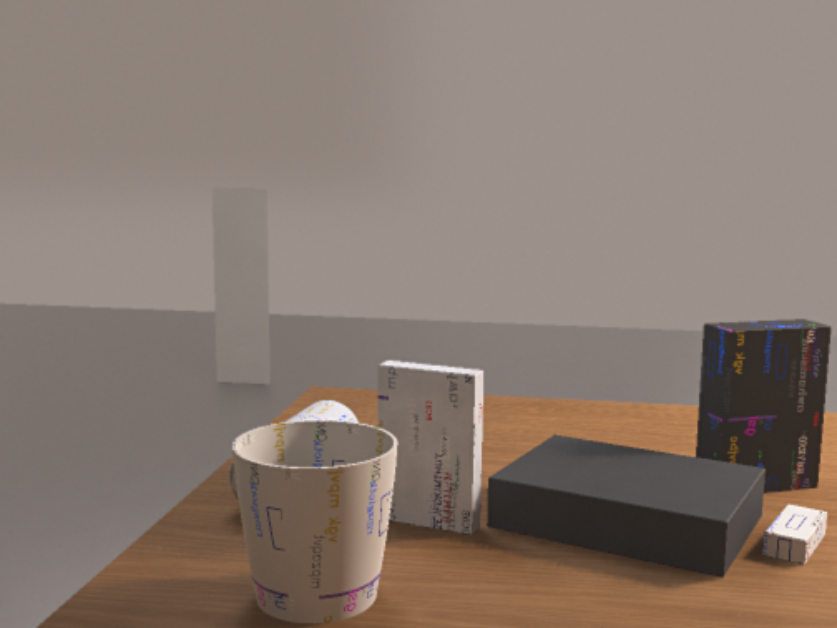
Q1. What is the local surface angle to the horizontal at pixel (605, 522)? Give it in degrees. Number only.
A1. 90

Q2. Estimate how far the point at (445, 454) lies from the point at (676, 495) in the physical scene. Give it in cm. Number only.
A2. 15.2

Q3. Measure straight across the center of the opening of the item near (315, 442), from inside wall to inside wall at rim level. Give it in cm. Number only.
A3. 8.8

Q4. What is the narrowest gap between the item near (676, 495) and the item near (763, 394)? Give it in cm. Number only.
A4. 2.1

